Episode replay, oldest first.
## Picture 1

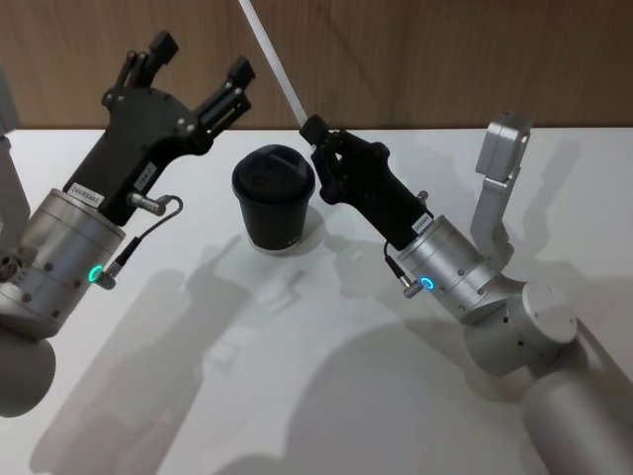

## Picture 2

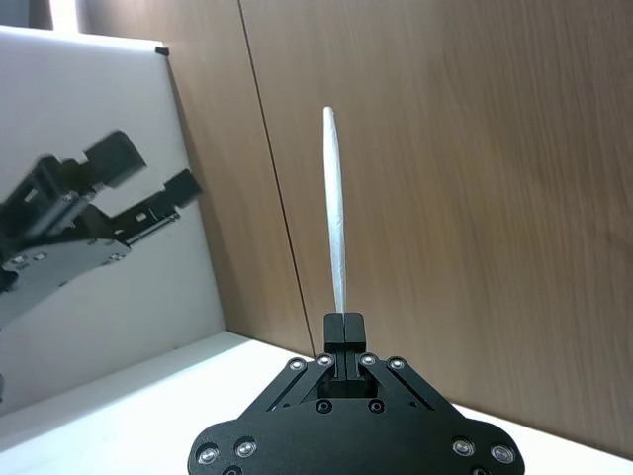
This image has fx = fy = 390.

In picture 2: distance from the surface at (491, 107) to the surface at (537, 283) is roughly 14.9 cm
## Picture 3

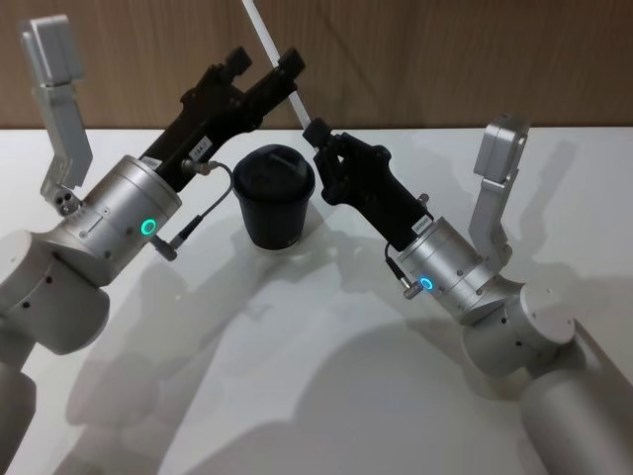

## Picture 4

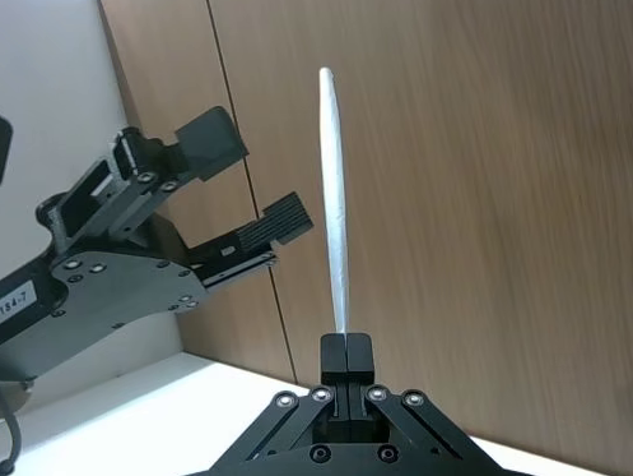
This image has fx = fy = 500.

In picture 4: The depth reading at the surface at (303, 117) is 48.8 cm.
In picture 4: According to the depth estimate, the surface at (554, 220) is 32.2 cm from the camera.
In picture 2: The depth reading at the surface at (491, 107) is 31.6 cm.
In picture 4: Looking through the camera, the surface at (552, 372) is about 35.0 cm away.
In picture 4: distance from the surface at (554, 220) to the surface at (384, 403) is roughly 22.9 cm
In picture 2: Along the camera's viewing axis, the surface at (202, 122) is 75.9 cm out.
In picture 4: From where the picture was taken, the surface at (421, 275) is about 41.9 cm away.
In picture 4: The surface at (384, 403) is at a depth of 14.5 cm.
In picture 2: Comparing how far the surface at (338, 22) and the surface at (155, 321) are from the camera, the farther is the surface at (155, 321).
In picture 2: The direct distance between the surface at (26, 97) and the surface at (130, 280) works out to 37.2 cm.
